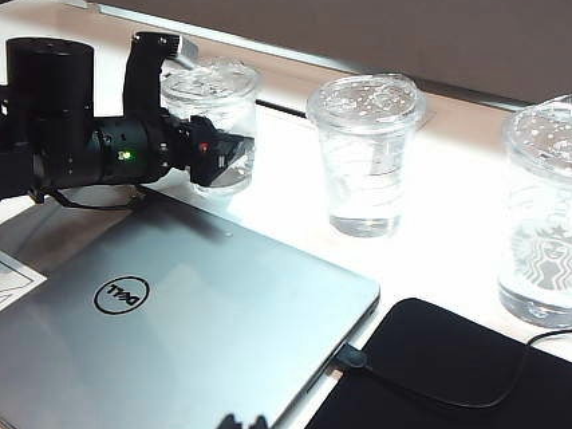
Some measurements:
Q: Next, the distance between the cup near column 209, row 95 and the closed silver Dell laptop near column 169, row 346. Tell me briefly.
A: It's about 9.3 inches.
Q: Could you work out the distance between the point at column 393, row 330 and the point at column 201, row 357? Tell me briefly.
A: About 5.4 inches, straight-line.
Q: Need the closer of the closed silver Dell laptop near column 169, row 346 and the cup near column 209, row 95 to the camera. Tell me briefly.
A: That's the closed silver Dell laptop.
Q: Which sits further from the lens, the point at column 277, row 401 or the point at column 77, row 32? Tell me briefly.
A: The point at column 77, row 32, by depth.
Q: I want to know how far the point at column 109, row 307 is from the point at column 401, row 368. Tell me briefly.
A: I'd say 8.5 inches.
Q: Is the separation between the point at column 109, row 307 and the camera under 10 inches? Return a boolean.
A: false
